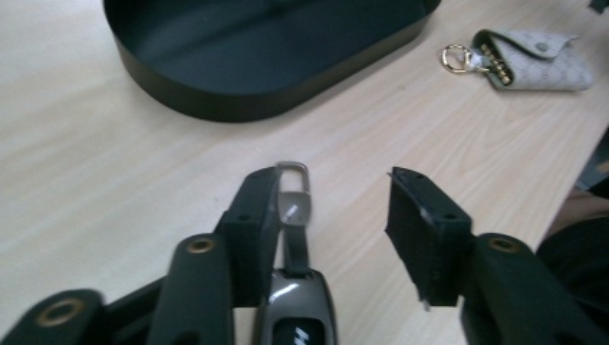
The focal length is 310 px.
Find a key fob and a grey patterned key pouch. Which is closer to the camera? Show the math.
Key fob: pixel (296, 321), depth ≈ 14.4 cm
Grey patterned key pouch: pixel (527, 61), depth ≈ 27.5 cm
Comparison: 14.4 < 27.5
Closer to the camera: key fob
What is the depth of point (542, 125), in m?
0.28
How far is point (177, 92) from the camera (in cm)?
18.2
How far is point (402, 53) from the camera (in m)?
0.28
